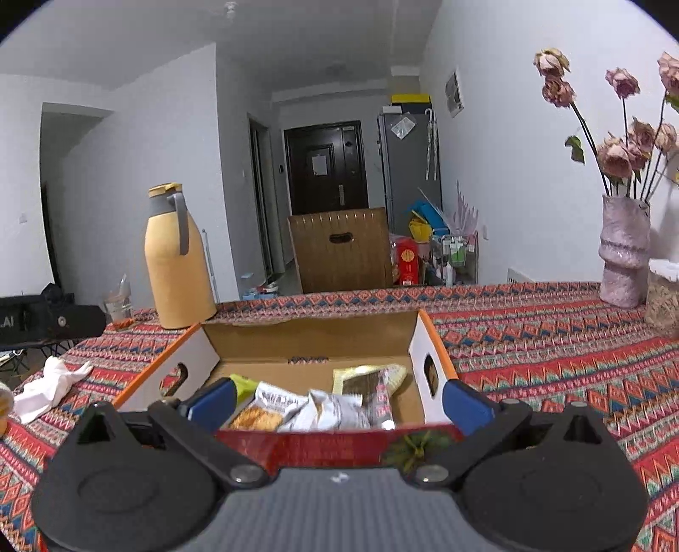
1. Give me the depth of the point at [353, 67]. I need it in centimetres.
325 centimetres
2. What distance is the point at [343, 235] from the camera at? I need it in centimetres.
124 centimetres
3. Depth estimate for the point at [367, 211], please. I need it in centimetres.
125 centimetres
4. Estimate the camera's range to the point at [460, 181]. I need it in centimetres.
216 centimetres
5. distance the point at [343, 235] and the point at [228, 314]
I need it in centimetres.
68 centimetres
